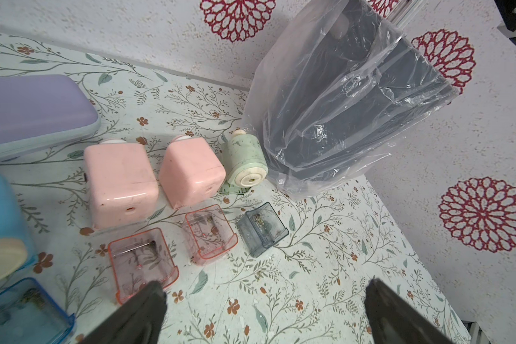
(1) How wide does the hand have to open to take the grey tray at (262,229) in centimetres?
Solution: 7.0 cm
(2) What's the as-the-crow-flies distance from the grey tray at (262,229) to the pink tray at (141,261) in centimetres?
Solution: 16.1 cm
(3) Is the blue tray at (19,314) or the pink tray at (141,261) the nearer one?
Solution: the blue tray
